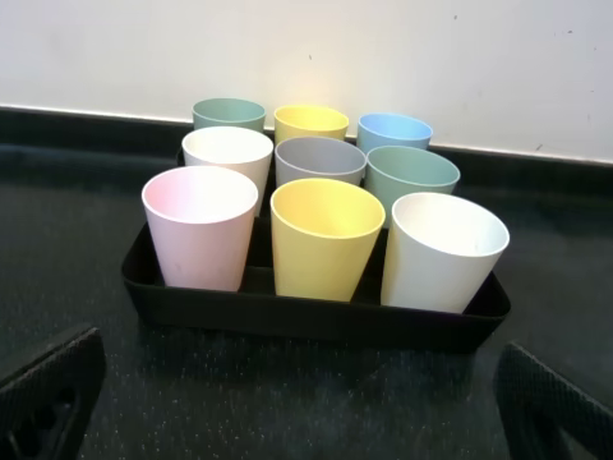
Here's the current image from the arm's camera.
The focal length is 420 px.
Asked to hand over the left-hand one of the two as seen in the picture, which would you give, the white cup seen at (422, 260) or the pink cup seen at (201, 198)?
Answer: the pink cup
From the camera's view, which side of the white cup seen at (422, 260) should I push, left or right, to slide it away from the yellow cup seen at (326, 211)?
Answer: left
